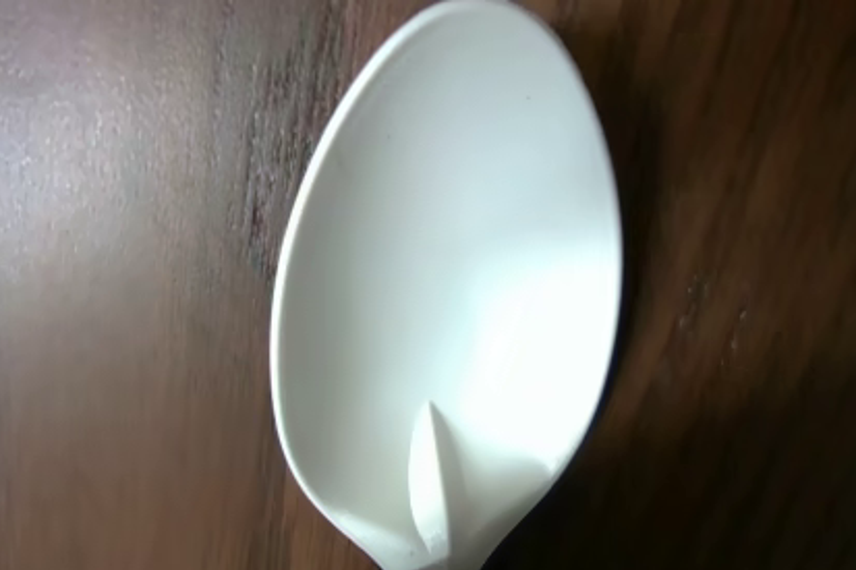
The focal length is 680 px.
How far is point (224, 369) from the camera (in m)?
0.084
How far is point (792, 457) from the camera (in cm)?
8.8
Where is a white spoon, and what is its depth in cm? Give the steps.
Pixel: (450, 311)
Opposite edges: (280, 256), (610, 361)
Span in the image = √((610 - 280)² + (361 - 256)²) = 346 px
True span ≈ 4.0 cm
Distance = focal length · true span / span in the image = 680 · 4.0 / 346 = 7.9 cm
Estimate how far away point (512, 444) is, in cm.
8.2
